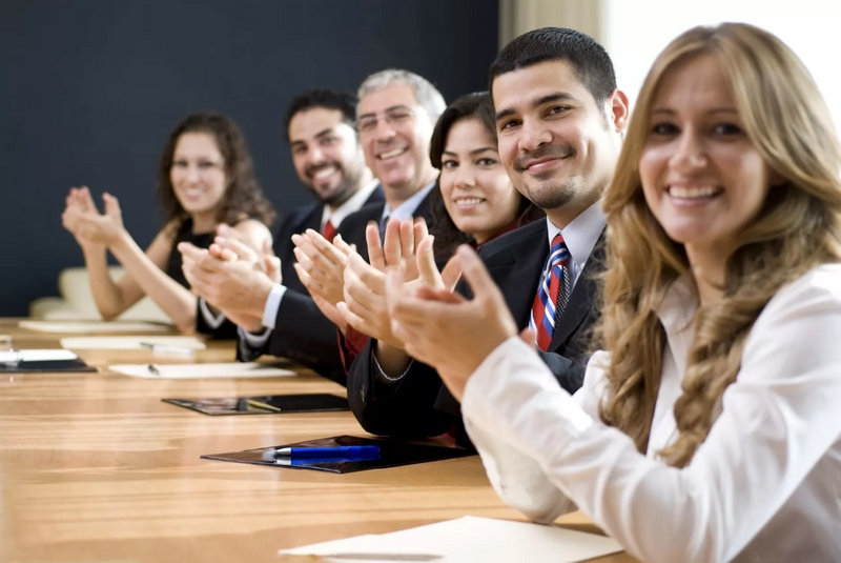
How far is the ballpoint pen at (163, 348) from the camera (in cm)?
339.1
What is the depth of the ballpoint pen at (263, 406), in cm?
223.4
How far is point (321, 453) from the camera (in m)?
1.72
